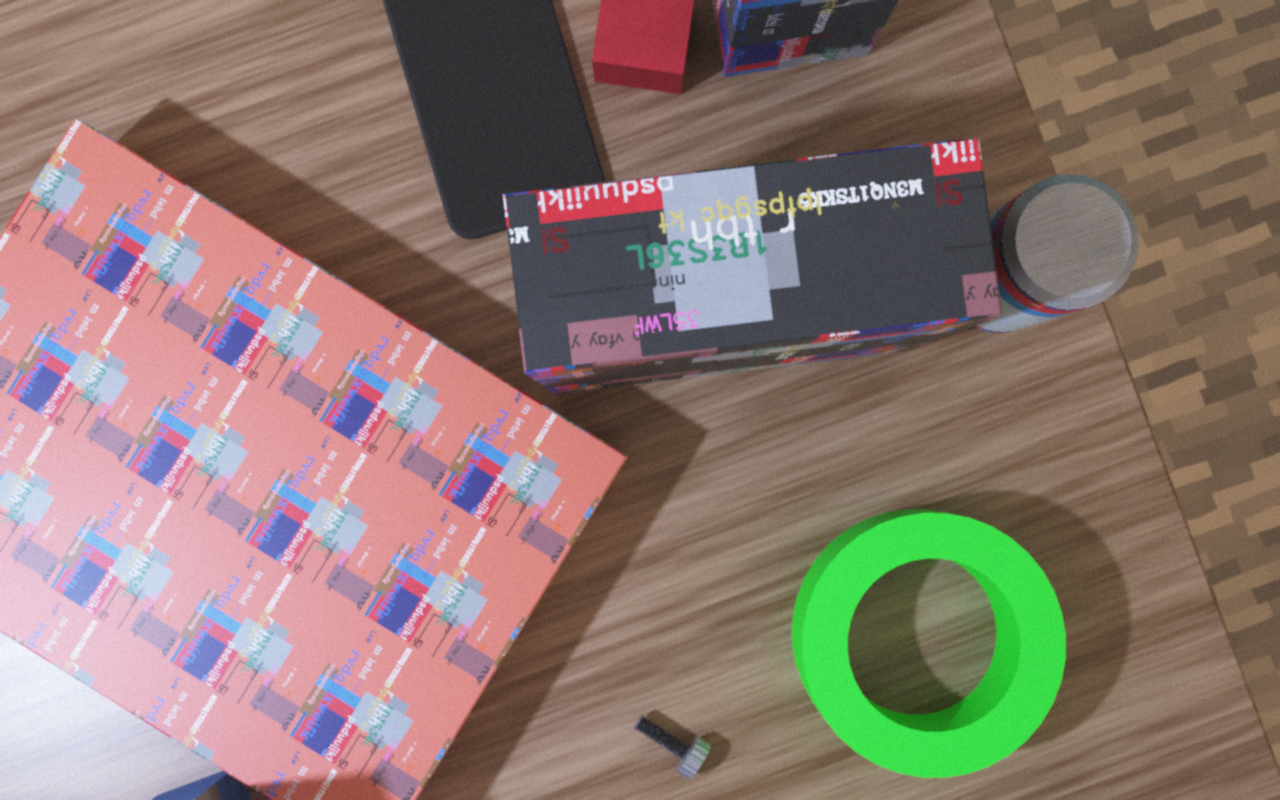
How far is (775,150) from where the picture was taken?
76.9 cm

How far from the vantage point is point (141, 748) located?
75.9cm

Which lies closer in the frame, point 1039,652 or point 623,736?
point 1039,652

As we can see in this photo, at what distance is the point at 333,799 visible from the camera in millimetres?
703

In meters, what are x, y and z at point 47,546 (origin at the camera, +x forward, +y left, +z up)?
(0.706, 0.257, -0.063)

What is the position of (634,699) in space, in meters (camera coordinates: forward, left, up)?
(0.760, 0.003, -0.140)

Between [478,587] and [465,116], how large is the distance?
0.724 feet

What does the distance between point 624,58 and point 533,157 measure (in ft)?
0.22

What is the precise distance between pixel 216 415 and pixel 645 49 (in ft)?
0.82

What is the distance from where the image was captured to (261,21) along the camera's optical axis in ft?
2.53

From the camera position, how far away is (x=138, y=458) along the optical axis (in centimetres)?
70.8

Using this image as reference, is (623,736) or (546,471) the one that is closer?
(546,471)

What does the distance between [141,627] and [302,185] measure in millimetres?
217

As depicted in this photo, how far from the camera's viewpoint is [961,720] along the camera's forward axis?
726 millimetres

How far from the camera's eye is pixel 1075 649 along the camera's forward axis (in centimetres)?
76.1

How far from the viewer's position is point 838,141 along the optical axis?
0.77 meters

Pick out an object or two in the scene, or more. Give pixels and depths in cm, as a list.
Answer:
- box [751,265]: 56.7 cm

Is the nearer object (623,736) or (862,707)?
(862,707)
